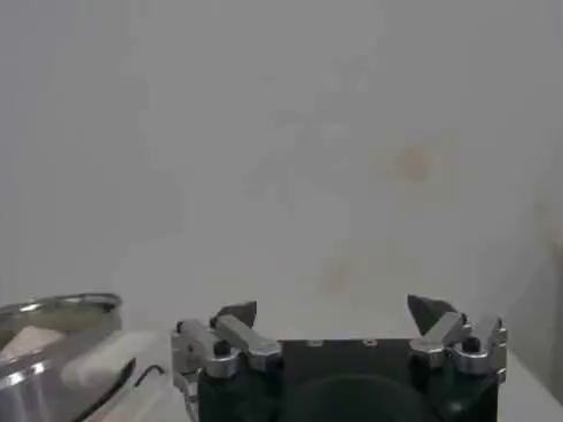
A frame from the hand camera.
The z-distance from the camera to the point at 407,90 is 24.9 inches.
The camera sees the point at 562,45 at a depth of 23.0 inches.
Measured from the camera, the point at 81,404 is 13.1 inches away.
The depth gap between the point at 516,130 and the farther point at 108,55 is 4.6 inches.
